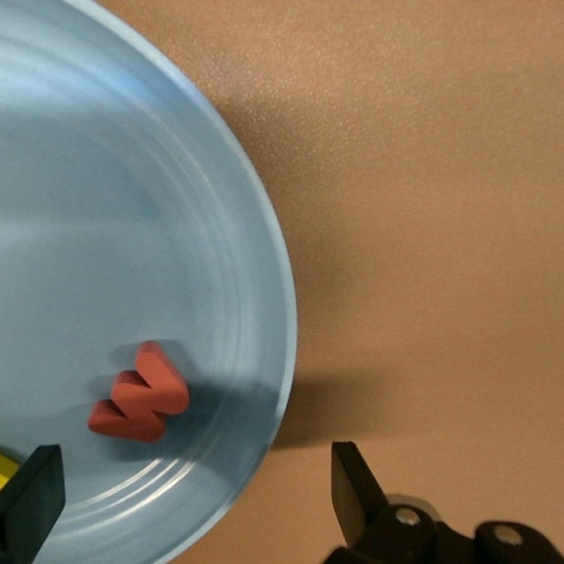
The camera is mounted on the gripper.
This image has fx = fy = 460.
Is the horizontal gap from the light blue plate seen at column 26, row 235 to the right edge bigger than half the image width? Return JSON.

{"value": "yes"}

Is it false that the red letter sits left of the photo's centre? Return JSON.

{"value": "no"}

